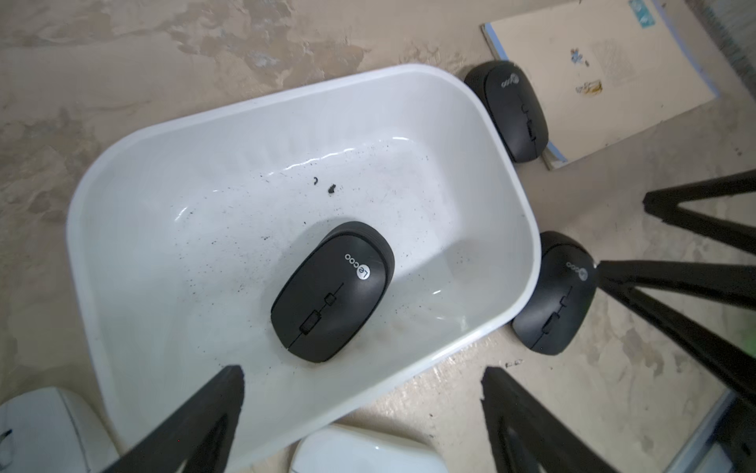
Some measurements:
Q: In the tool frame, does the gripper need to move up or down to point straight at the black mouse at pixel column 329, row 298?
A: down
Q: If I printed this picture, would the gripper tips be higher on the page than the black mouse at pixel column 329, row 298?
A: no
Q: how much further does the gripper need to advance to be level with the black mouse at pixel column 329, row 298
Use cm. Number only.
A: 7.4
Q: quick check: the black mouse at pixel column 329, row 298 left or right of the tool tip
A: left
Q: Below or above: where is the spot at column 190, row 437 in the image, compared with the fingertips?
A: below
